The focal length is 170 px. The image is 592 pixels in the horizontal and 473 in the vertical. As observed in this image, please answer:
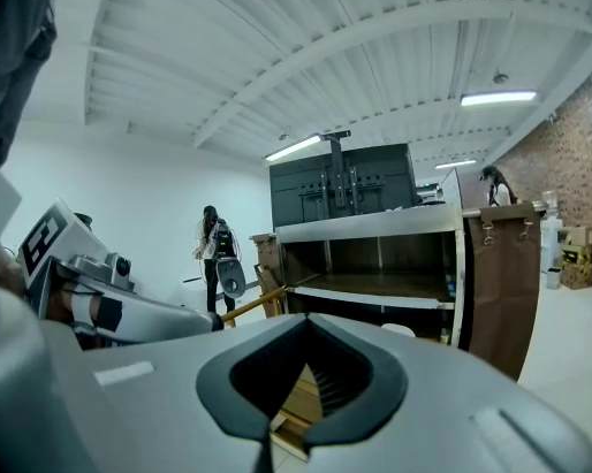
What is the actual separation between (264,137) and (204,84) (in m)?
1.548

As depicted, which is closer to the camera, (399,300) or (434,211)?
(434,211)

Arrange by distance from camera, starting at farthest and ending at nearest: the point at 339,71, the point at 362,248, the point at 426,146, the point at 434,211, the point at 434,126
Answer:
the point at 426,146 → the point at 434,126 → the point at 339,71 → the point at 362,248 → the point at 434,211

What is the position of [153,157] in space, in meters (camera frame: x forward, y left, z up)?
(2.144, 2.213, 1.181)

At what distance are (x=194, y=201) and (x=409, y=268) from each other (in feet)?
9.999

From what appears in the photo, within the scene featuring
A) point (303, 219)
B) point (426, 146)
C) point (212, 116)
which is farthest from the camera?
point (426, 146)

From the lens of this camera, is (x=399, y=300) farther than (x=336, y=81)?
No

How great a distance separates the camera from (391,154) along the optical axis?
1160 mm

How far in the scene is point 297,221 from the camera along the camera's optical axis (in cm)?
143.5

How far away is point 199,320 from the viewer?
0.102 m

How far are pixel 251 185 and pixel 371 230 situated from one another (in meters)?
3.484

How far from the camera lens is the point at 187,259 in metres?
2.530

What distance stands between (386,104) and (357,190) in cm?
232.1

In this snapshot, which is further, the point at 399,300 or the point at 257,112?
the point at 257,112

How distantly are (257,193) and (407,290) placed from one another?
11.805 ft

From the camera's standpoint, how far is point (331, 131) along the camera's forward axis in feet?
9.800

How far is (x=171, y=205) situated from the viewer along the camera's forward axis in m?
2.371

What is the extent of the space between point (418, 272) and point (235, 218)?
3.136 metres

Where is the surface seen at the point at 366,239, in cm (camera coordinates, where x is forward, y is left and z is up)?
(98.5, -42.0, -2.3)

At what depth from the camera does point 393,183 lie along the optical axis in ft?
3.809

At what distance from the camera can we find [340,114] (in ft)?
8.144

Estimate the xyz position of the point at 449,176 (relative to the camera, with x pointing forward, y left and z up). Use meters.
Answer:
(2.022, -2.362, 0.906)

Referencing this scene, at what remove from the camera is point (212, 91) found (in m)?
1.659
